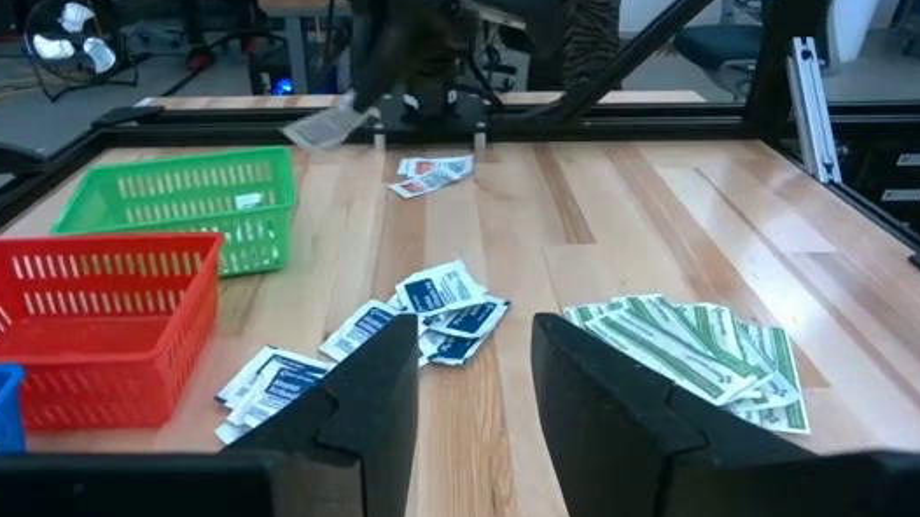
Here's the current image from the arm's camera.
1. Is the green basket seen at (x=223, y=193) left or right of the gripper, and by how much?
left: 0.181 m
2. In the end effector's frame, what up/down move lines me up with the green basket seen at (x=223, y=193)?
down: 0.064 m
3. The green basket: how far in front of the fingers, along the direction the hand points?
about 0.359 m
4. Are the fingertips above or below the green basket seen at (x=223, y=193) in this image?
below
